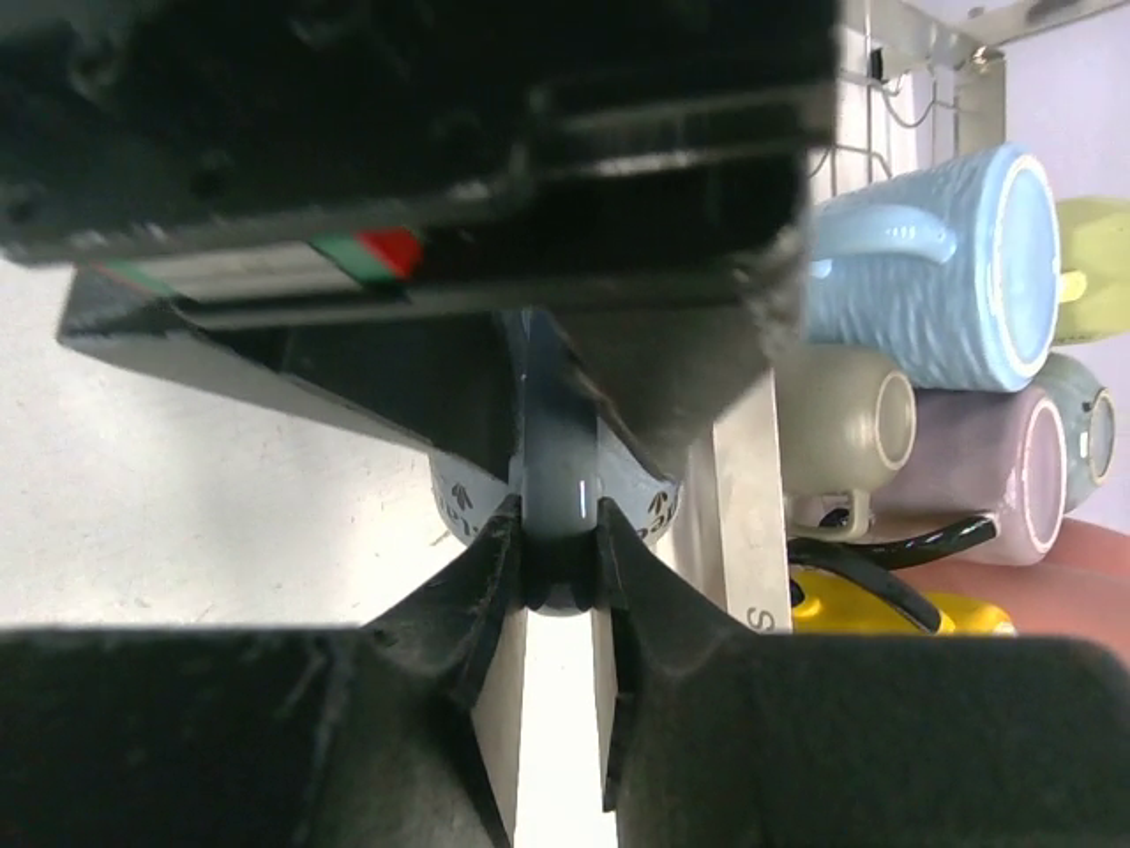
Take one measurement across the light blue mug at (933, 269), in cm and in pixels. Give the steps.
Real span ≈ 9.1 cm
Edge pixels: (929, 388), (938, 166)
Span in pixels = √((938 − 929)² + (388 − 166)²) = 222 px
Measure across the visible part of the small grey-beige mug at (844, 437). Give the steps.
Real span ≈ 7.6 cm
Edge pixels: (844, 347), (844, 539)
Span in pixels = 539 − 347 = 192 px
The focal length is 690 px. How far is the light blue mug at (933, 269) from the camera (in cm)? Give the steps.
Distance = focal length × real span ÷ span in pixels = 690 × 9.1 ÷ 222 = 28.3 cm
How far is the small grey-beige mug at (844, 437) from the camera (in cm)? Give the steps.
Distance = focal length × real span ÷ span in pixels = 690 × 7.6 ÷ 192 = 27.3 cm
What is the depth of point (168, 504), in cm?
18.6
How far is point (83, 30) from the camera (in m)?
0.051
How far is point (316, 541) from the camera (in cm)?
21.5
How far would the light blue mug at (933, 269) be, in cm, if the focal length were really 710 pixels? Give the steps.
Distance = focal length × real span ÷ span in pixels = 710 × 9.1 ÷ 222 = 29.1 cm
